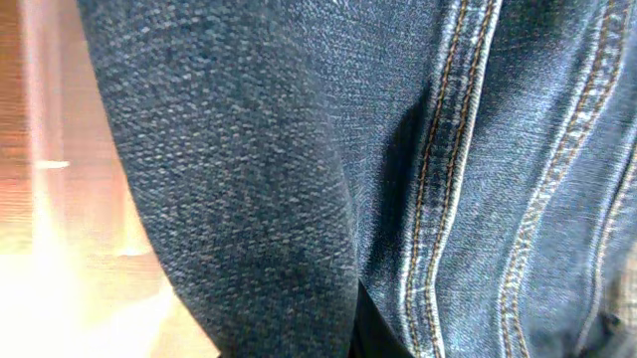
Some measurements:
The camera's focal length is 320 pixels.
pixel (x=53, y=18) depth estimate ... 20.3 cm
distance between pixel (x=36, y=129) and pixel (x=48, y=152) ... 1.6 cm
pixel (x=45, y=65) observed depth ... 20.8 cm
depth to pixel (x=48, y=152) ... 21.6 cm
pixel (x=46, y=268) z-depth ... 22.6 cm
